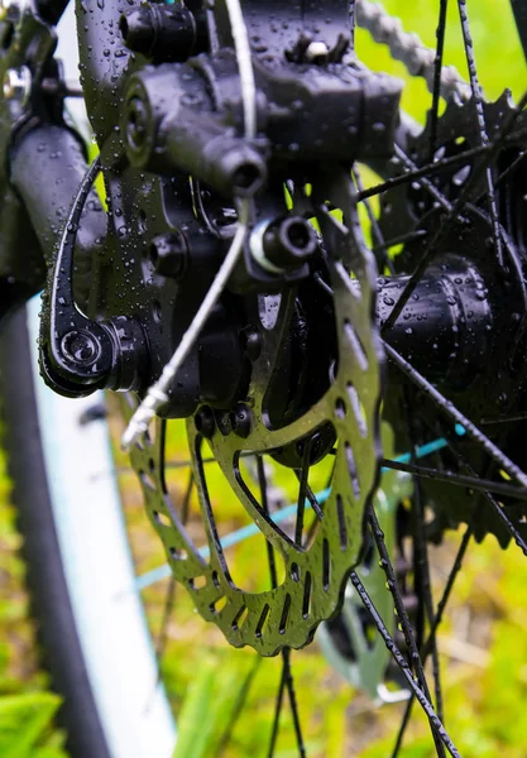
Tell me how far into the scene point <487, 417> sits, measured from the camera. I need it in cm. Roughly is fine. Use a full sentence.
Seen from the camera, point <487, 417> lies at a depth of 59 centimetres.
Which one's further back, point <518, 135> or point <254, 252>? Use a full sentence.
Comparing point <518, 135> with point <254, 252>, the object at greater depth is point <518, 135>.
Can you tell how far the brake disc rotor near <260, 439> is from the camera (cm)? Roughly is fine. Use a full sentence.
The distance between the lens and the brake disc rotor near <260, 439> is 52 centimetres.
